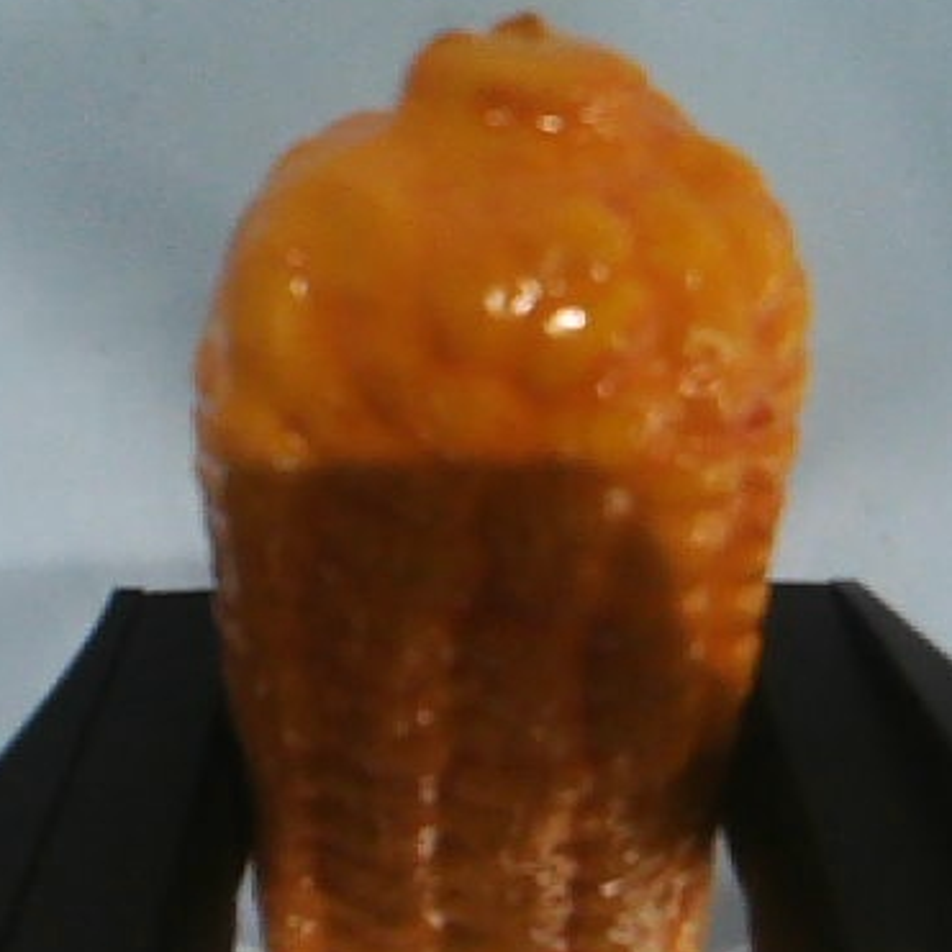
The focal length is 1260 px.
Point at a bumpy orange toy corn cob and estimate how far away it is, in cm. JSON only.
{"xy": [501, 365], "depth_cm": 7.7}
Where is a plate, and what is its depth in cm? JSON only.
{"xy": [3, 62], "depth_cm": 14.0}
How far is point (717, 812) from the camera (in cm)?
10.2
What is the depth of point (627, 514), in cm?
8.2
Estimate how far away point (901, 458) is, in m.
0.144
